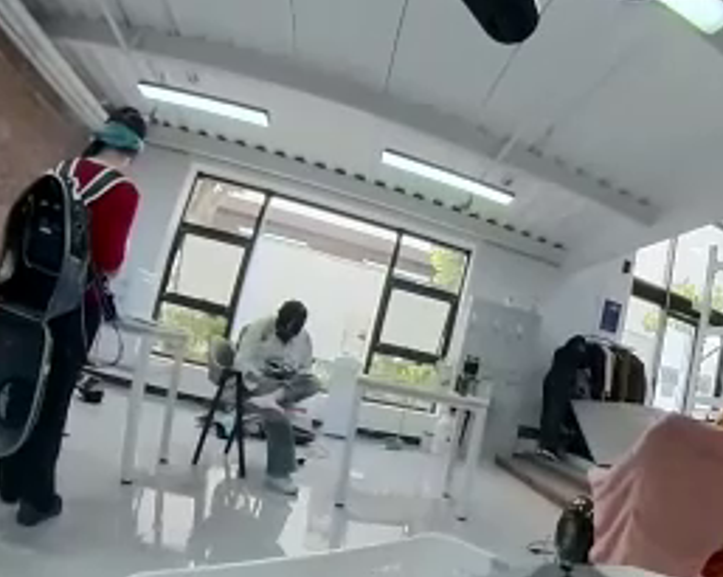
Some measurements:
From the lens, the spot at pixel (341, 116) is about 13 feet away.
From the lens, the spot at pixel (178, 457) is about 9 feet away.
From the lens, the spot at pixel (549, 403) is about 15 feet away.
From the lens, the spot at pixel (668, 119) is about 8 feet away.
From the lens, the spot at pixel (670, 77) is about 6 feet away.
